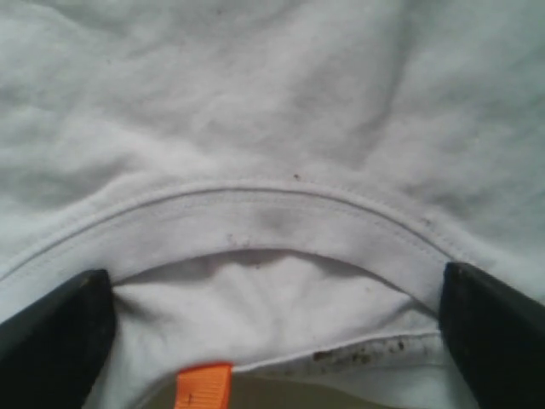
In the left-right direction, the orange tag at (205, 385) is displaced from the claw by 1.9 cm to the left.
The hand-frame displacement from the fingertips to the white T-shirt at (275, 168) is 0.0 cm to the left, 3.1 cm up and 2.3 cm forward.
From where the picture was taken, the orange tag at (205, 385) is about 11.1 cm away.
